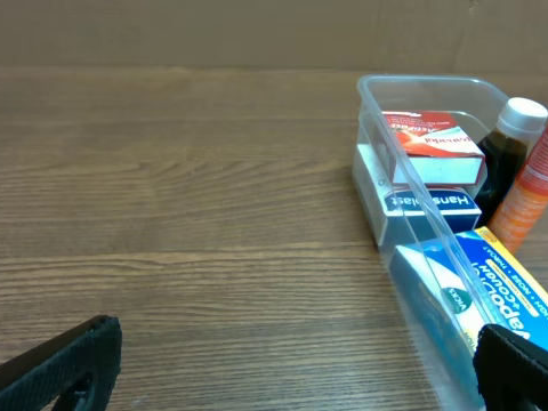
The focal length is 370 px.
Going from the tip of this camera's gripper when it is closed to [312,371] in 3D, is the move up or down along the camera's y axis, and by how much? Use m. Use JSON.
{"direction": "down", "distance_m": 0.071}

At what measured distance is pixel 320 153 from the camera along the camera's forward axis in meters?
0.412

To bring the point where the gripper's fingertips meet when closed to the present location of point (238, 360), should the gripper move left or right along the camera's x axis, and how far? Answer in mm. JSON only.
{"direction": "left", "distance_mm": 28}

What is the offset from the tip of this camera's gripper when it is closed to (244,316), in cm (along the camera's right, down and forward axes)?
(-2.5, 4.3, 16.5)

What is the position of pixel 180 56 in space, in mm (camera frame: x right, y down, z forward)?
(-139, -224, 567)

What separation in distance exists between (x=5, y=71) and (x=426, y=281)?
0.605 m

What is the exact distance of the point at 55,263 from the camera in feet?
0.956

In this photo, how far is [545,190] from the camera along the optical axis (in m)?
0.242

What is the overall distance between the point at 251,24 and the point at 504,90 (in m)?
0.403

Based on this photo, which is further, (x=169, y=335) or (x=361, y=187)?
(x=361, y=187)

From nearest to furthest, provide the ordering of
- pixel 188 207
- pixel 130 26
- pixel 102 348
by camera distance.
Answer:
1. pixel 102 348
2. pixel 188 207
3. pixel 130 26

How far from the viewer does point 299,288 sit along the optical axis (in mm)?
278

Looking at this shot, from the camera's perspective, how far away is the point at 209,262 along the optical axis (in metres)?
0.295

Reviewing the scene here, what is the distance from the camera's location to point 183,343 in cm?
24.5

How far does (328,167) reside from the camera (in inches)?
15.44

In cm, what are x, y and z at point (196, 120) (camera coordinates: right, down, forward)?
(-9.2, -10.3, 45.5)

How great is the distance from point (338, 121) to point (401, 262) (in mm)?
250

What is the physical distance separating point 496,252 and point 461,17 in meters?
0.459

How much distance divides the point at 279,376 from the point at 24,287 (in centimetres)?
19.3

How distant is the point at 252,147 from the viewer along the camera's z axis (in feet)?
1.362

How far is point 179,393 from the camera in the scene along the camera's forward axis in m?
0.222

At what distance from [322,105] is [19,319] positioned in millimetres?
396

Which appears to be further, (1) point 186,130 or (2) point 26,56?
(2) point 26,56

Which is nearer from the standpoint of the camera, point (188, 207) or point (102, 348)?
point (102, 348)

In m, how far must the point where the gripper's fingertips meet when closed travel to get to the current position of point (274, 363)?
0.155

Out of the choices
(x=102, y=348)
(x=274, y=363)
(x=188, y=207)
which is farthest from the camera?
(x=188, y=207)

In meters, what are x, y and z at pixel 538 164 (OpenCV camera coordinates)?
(0.178, -0.027, 0.237)
